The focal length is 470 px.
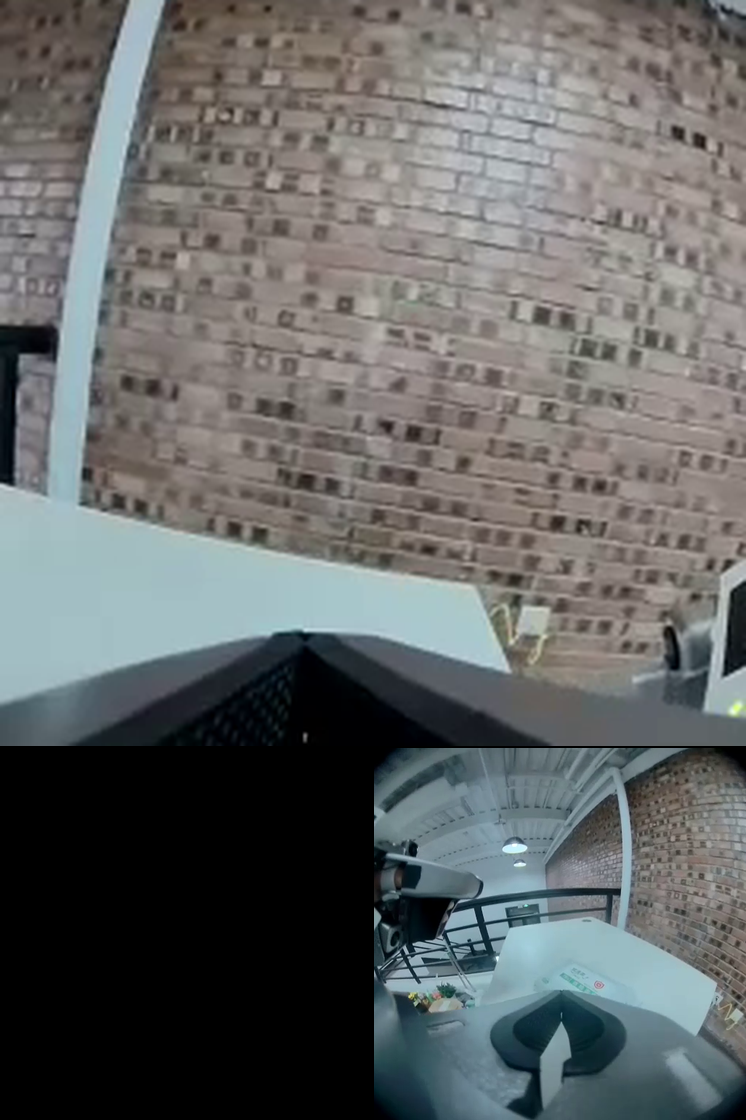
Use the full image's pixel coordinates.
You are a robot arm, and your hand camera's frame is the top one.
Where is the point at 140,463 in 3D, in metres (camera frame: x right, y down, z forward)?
(-0.659, 0.255, 1.238)

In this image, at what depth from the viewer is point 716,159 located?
4.017ft

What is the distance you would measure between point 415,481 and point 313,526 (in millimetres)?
302

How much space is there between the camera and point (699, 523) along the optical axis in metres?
1.270

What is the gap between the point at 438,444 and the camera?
4.101 ft

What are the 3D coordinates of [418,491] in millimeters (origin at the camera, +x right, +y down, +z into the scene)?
(126, 316, 1254)

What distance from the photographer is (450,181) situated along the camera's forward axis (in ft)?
3.999

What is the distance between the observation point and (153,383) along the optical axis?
122.9 centimetres

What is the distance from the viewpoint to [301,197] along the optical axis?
1.215m

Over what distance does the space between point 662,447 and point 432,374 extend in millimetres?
695

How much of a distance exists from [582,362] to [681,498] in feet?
1.683

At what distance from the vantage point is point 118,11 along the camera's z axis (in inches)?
45.75

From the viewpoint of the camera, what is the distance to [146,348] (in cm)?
122.4

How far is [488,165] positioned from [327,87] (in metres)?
0.480

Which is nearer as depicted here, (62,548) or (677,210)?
(62,548)

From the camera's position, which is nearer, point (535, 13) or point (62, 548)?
point (62, 548)

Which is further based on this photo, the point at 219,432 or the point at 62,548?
the point at 219,432
